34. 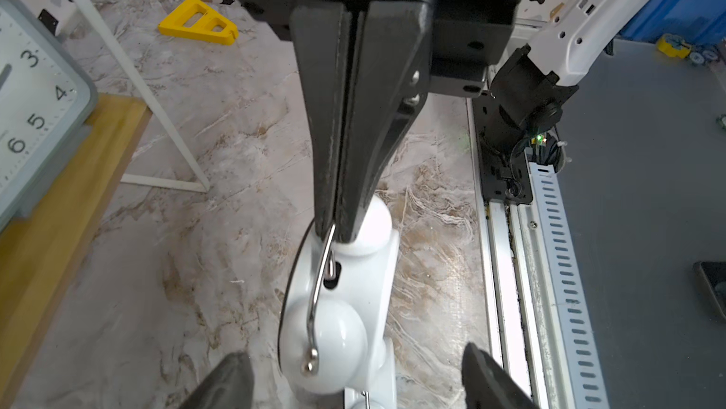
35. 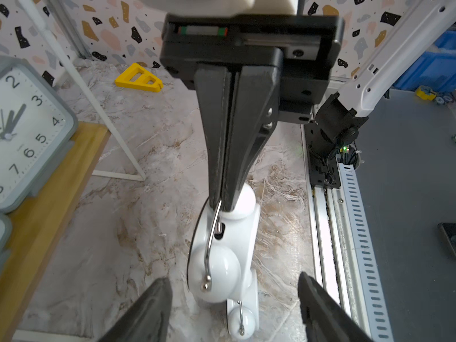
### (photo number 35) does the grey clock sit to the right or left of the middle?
left

